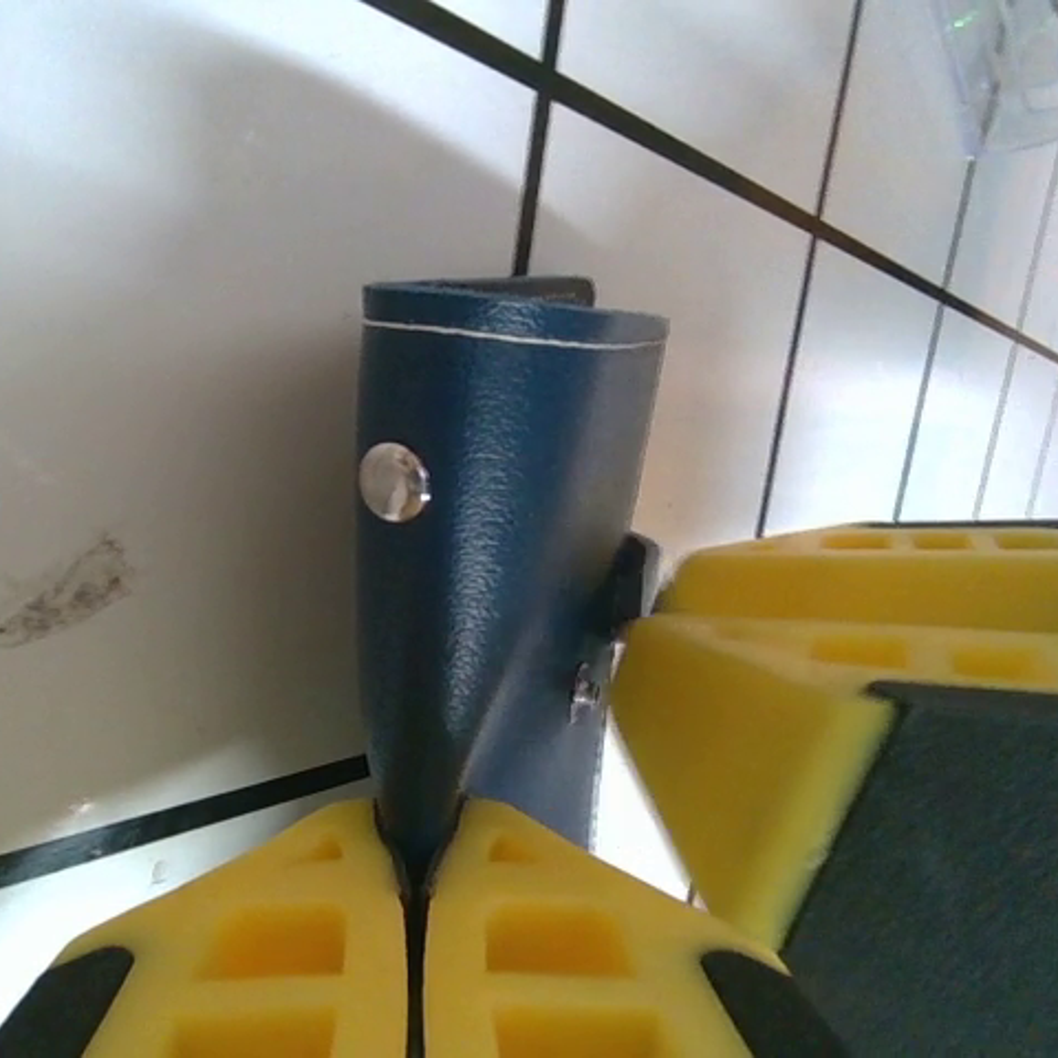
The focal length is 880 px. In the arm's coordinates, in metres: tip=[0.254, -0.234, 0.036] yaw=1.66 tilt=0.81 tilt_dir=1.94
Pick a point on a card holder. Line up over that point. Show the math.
Card holder: pixel (505, 549)
Going straight down, the gripper lands at: (261, 757)
Offset right in the image: about -0.002 m
Offset up in the image: about 0.037 m
Image right, in the arm's axes = (cos(yaw), sin(yaw)) = (cos(1.66), sin(1.66)) = (-0.089, 0.996)
Image up, in the arm's axes = (-sin(yaw), cos(yaw)) = (-0.996, -0.089)
Move = offset right * image right + offset up * image up = -0.002 * (-0.089, 0.996) + 0.037 * (-0.996, -0.089) = (-0.037, -0.005) m
Goal = tip + move = (0.254, -0.234) + (-0.037, -0.005) = (0.217, -0.239) m
Length of the move = sqrt((-0.037)^2 + (-0.005)^2) = 0.037 m
Lined up before the move (within 0.02 m)? 0.037 >= 0.02, so no
